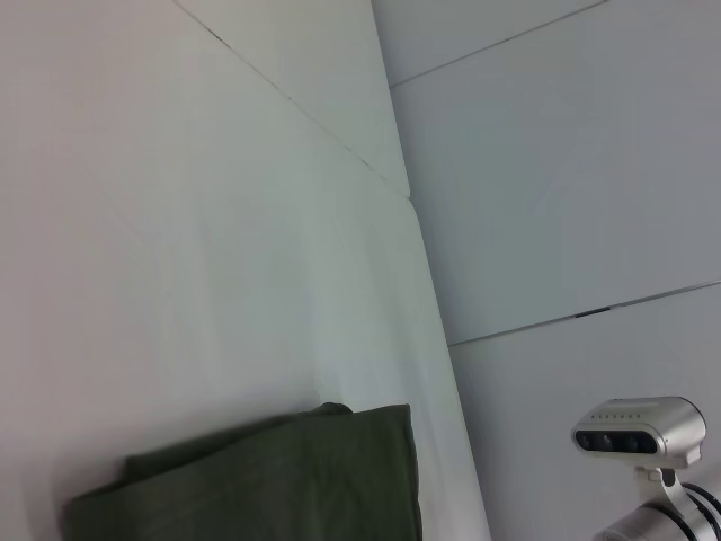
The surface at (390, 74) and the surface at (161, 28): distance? ~59.6 centimeters.
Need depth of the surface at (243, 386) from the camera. ~40.1 centimeters.
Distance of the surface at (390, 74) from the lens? ~98.0 centimeters.
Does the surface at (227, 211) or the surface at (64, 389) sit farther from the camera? The surface at (227, 211).
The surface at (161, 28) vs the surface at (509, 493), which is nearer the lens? The surface at (161, 28).
